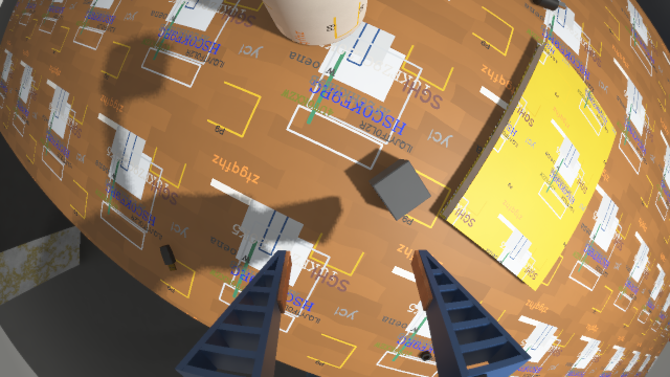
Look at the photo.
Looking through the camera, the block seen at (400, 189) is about 0.168 m away.
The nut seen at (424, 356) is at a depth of 0.218 m.
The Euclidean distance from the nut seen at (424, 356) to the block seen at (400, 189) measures 0.179 m.
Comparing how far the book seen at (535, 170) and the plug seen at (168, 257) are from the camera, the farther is the plug.
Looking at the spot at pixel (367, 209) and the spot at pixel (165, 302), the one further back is the spot at pixel (165, 302).
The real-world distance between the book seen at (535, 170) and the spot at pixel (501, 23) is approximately 0.132 m.
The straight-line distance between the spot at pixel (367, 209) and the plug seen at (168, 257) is 0.181 m.
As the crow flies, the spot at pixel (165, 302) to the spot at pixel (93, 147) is 1.049 m.
